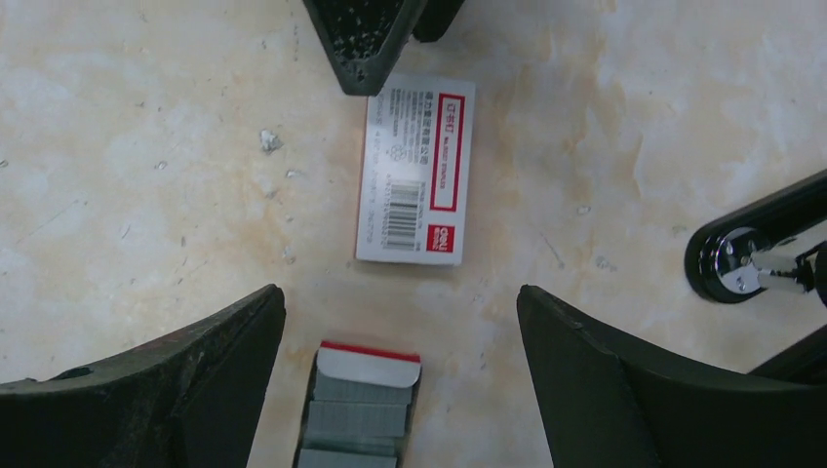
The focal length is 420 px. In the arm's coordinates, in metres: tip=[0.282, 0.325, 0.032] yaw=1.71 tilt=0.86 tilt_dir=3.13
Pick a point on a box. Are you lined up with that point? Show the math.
Box: pixel (420, 111)
Where the gripper would land if lowered vertically: (395, 288)
Gap right in the image ≈ 0.006 m
Gap up in the image ≈ 0.066 m
Image right, in the arm's axes = (cos(yaw), sin(yaw)) = (cos(1.71), sin(1.71)) = (-0.139, 0.990)
Image up, in the arm's axes = (-sin(yaw), cos(yaw)) = (-0.990, -0.139)
Move = gap right × image right + gap up × image up = 0.006 × (-0.139, 0.990) + 0.066 × (-0.990, -0.139) = (-0.066, -0.003) m
New position = tip + move = (0.282, 0.325) + (-0.066, -0.003) = (0.216, 0.322) m
Length of the move = √((-0.066)² + (-0.003)²) = 0.066 m
Lined up (within 0.02 m)? 0.066 ≥ 0.02, so no
